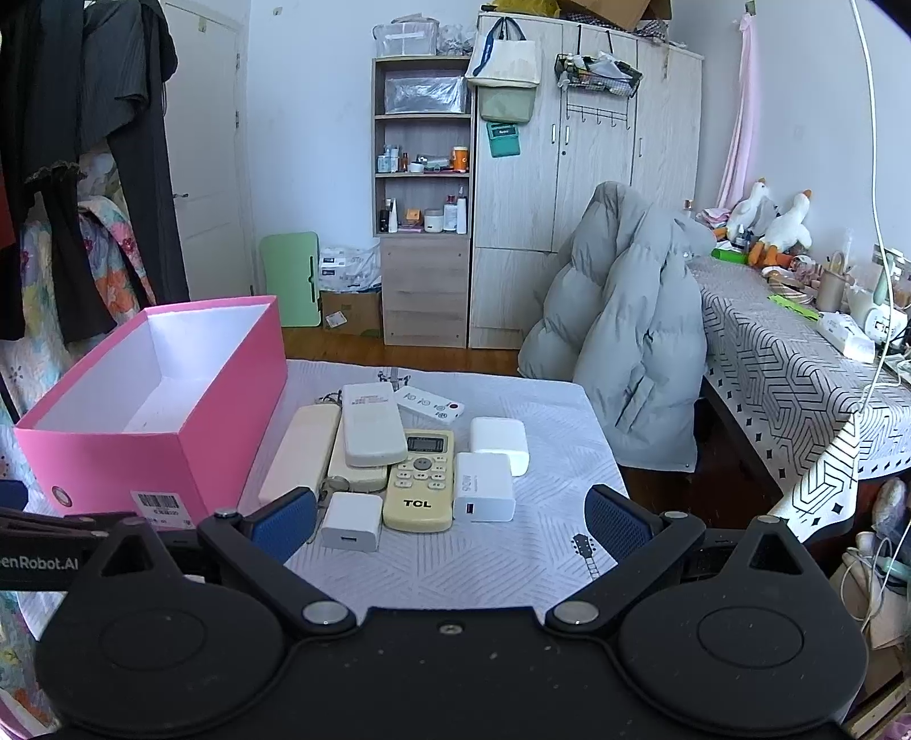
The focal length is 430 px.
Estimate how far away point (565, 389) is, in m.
0.531
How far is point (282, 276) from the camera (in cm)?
242.5
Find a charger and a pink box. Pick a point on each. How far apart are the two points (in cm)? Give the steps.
Charger: pixel (485, 497), depth ≈ 32.8 cm
Pink box: pixel (156, 422), depth ≈ 42.5 cm
Difference across the image ≈ 38.7 cm
Depth difference = 42.5 - 32.8 = 9.7 cm
Total distance = sqrt(difference across the image^2 + depth difference^2) = sqrt(38.7^2 + 9.7^2) = 39.9 cm
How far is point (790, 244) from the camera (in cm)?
104.8
